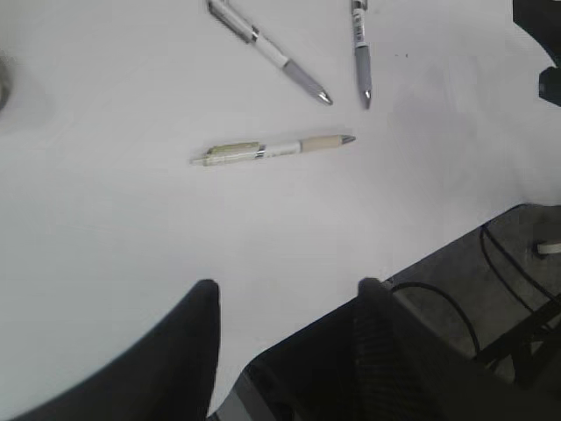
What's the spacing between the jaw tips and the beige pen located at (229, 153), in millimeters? about 252 millimeters
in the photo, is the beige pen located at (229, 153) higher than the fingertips yes
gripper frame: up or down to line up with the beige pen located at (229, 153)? down
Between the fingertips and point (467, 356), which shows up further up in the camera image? the fingertips
